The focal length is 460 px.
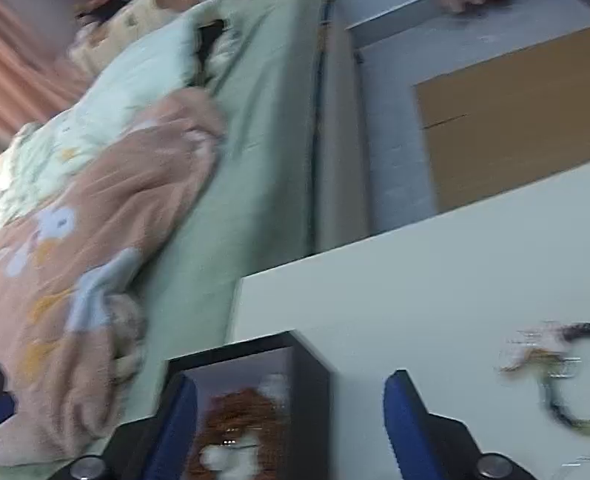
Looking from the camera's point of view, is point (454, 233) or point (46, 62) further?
point (46, 62)

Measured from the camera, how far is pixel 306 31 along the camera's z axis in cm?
101.6

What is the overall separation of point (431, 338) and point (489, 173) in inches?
31.11

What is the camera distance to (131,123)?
0.809 meters

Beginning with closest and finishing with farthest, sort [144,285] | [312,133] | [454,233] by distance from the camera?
[454,233] < [144,285] < [312,133]

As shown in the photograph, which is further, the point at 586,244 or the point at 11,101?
the point at 11,101

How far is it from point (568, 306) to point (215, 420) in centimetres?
24.5

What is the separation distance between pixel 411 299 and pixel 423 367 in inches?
2.11

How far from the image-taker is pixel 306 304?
358 mm

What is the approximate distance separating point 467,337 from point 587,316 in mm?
78

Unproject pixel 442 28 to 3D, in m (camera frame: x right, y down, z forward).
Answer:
(0.544, -0.785, 1.495)

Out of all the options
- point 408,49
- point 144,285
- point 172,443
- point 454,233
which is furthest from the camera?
point 408,49

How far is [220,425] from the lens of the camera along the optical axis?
28.9cm

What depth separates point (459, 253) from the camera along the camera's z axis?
309 millimetres

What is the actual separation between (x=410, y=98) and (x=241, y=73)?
2.185ft

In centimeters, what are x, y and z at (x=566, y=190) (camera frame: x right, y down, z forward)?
(19.7, -3.8, 28.7)

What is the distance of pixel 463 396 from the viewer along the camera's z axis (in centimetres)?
24.3

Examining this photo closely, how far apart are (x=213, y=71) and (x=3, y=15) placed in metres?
1.517

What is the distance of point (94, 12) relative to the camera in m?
2.044

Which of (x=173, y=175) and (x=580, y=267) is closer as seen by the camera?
(x=580, y=267)

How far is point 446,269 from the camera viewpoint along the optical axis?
308 millimetres

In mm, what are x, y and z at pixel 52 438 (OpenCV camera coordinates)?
(-242, 195, 376)

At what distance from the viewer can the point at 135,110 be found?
2.712ft
